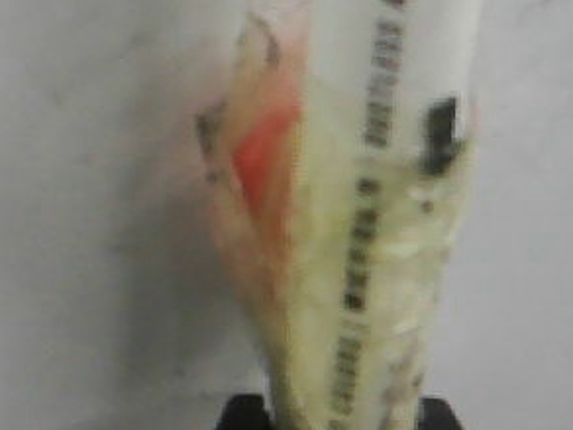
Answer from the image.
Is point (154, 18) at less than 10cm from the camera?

yes

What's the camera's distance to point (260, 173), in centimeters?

8.5cm

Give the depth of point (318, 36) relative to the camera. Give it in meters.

0.069m

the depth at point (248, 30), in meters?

0.088m

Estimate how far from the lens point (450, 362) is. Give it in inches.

5.3in

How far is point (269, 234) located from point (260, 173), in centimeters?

0.5cm

